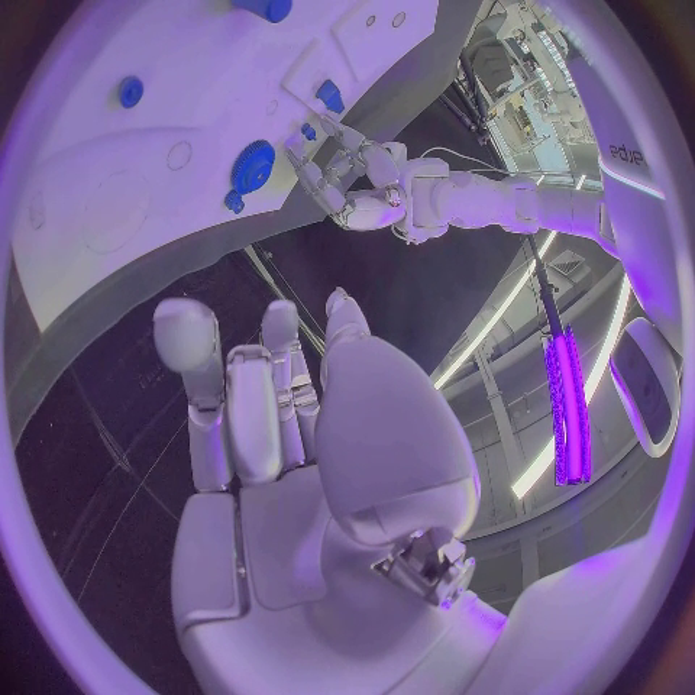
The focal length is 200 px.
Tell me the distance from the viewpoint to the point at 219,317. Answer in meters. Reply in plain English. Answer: That's 0.653 m.
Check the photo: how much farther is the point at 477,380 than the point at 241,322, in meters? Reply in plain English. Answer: 1.793 m more distance.
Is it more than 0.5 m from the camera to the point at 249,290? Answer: yep
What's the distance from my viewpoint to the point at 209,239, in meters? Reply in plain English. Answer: Roughly 0.232 m.
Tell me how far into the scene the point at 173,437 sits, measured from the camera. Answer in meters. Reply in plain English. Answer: Maybe 0.463 m.
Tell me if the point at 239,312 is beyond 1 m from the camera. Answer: nope
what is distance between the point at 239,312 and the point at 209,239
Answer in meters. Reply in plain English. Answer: Roughly 0.553 m.
